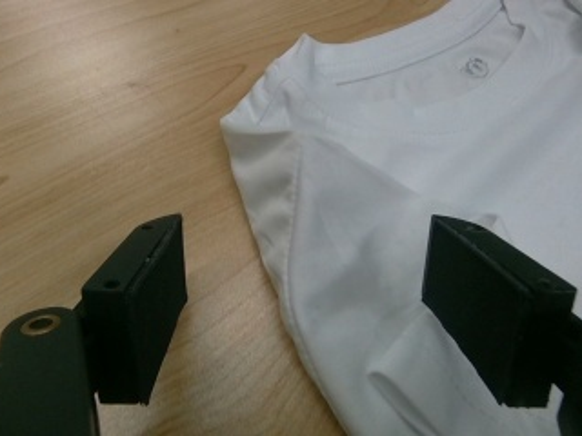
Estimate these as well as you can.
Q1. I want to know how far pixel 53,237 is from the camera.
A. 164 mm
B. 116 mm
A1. B.

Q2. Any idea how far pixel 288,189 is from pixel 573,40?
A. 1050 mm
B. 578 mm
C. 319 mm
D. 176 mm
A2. D.

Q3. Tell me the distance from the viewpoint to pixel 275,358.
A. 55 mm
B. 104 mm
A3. B.

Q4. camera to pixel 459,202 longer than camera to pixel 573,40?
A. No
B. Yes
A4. A.

